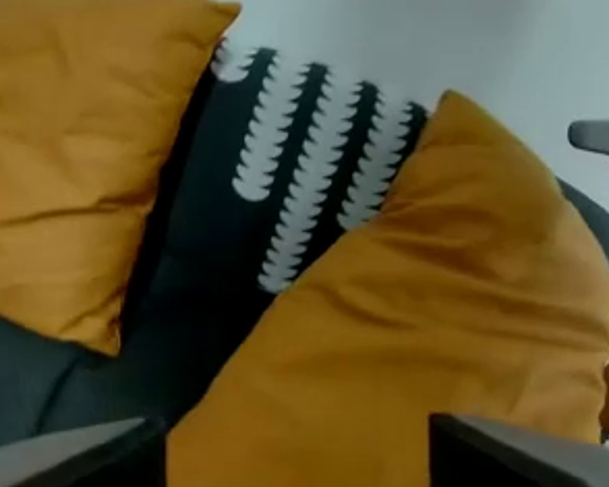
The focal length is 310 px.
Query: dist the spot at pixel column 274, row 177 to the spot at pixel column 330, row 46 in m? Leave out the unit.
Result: 0.182
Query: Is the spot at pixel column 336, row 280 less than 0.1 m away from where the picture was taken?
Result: No
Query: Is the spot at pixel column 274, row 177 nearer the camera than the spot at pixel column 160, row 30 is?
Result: No
